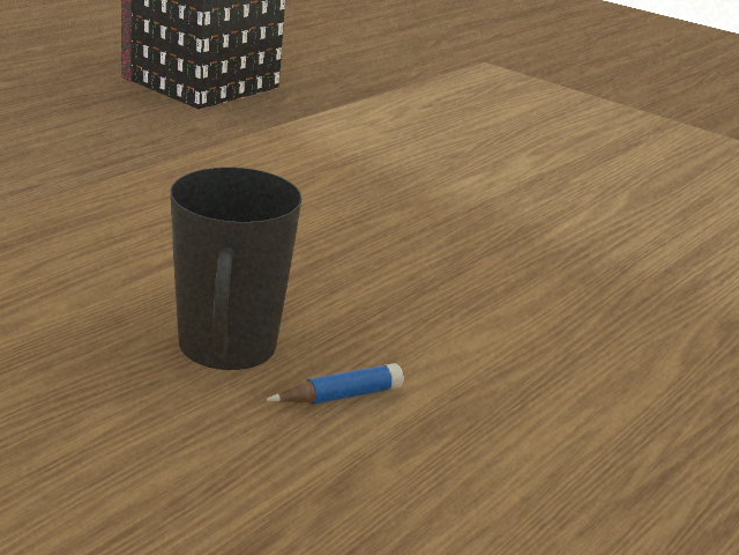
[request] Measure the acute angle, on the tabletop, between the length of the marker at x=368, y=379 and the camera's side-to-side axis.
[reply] approximately 27 deg
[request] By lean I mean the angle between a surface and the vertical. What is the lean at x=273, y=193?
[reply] approximately 3 deg
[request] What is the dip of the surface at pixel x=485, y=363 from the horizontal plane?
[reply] approximately 0 deg
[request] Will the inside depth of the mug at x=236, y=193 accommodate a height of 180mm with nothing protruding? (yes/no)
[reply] no
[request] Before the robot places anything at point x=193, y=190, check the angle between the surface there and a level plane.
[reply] approximately 87 deg
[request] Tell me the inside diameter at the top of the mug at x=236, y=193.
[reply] approximately 94mm
